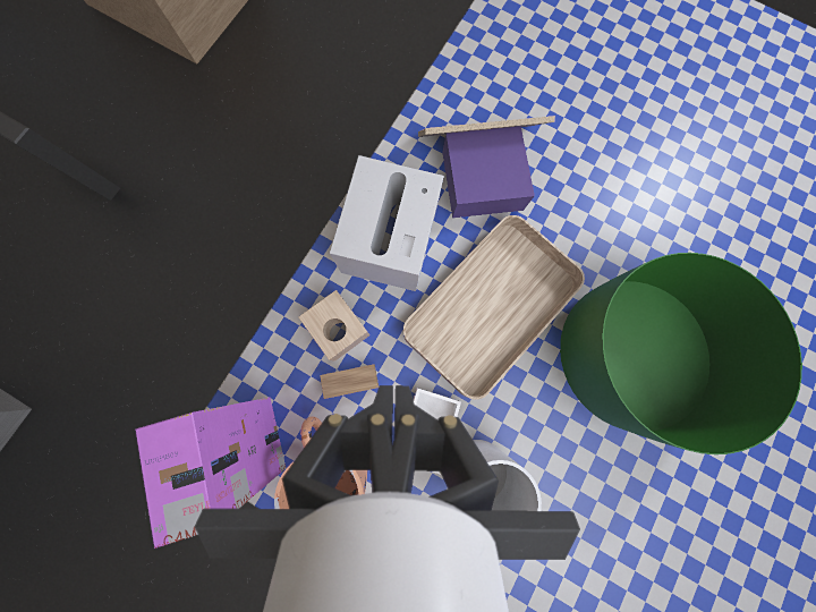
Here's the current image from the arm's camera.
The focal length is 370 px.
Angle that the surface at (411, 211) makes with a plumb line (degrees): 90
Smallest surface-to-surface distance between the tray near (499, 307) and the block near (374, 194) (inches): 0.7
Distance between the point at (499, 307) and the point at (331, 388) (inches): 9.0
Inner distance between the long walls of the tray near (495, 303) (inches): 4.8
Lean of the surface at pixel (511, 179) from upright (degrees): 90
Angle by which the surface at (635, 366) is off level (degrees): 0
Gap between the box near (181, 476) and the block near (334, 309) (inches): 3.4
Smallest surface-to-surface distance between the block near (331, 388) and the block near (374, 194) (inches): 4.0
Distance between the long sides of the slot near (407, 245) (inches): 0.5
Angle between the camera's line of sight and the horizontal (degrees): 80
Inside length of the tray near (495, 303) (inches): 8.1
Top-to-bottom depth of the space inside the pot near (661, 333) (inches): 4.0
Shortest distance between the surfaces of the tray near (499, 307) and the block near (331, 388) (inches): 1.9
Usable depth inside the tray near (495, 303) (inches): 1.0
